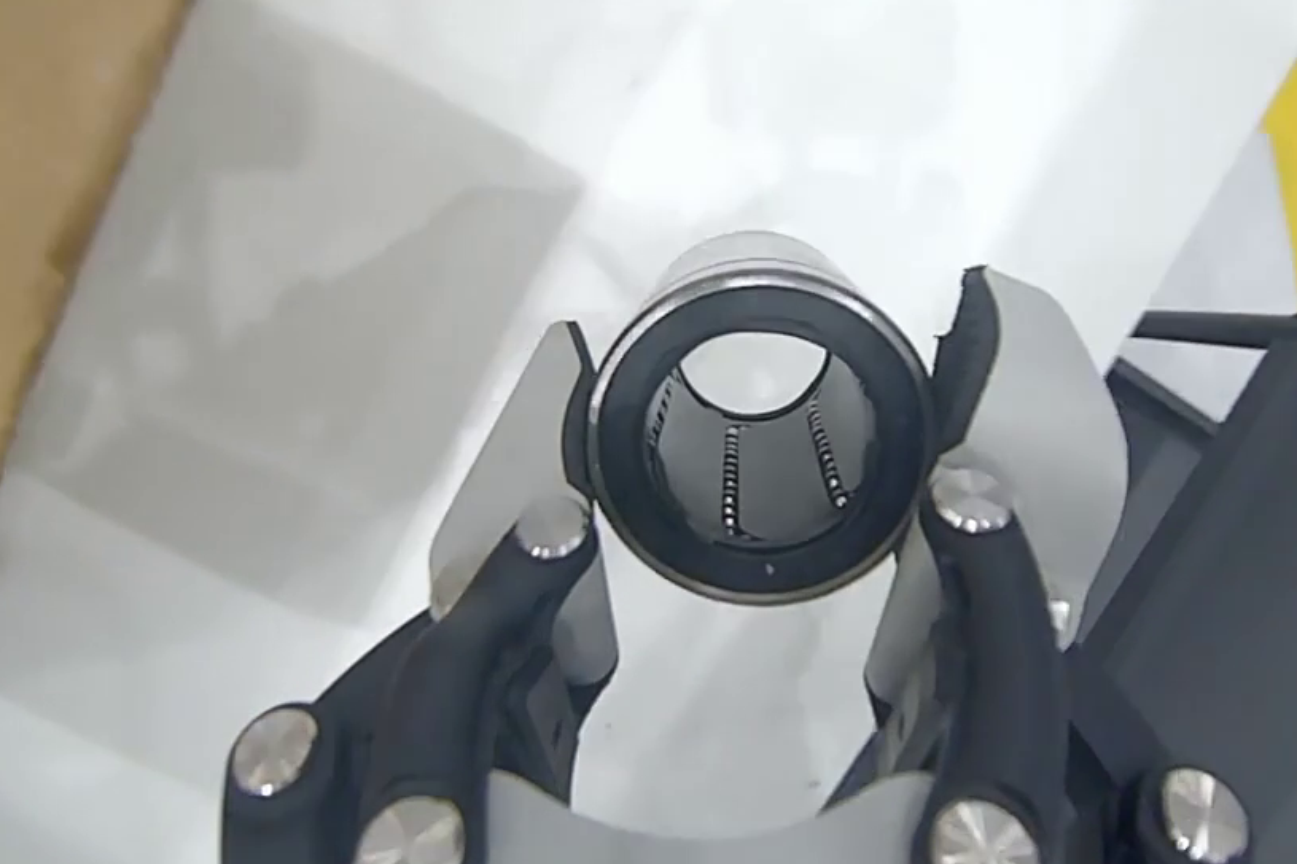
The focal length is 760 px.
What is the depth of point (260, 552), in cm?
22.4
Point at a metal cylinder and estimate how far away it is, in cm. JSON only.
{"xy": [810, 482], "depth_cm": 12.0}
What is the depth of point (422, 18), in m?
0.209
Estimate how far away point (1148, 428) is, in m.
0.809
